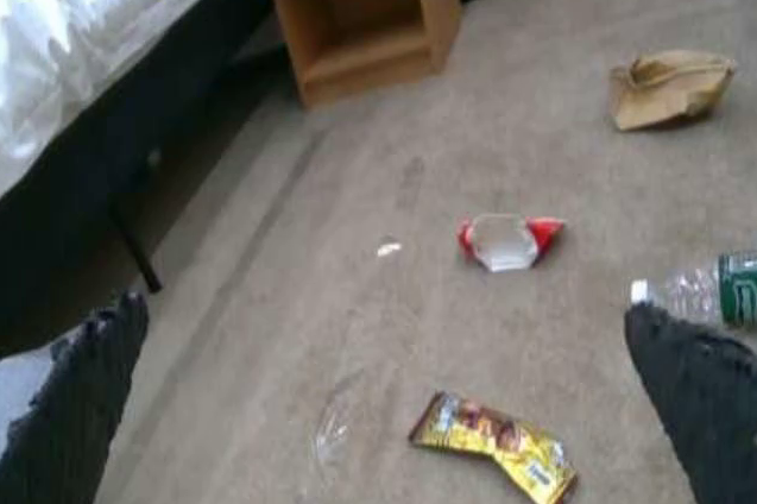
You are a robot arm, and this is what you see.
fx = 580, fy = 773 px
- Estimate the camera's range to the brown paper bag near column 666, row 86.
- 95.1 cm
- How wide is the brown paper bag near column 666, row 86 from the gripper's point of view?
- 10.3 cm
